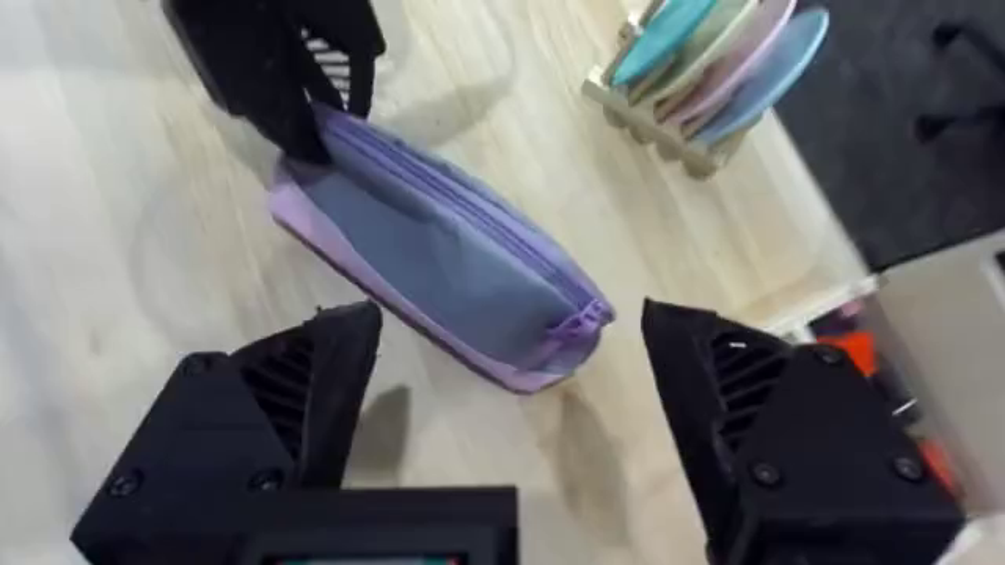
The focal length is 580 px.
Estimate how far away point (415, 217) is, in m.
0.308
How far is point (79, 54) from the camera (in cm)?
36.8
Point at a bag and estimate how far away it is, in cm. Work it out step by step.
Position in the image: (410, 226)
Edge pixels: (330, 168), (587, 357)
Size in the image = √((587 − 330)² + (357 − 168)²) = 319 px
Real size ≈ 18.2 cm
Depth = focal length × real size / size in the image = 580 × 18.2 / 319 = 33.1 cm
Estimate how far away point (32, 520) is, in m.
0.303
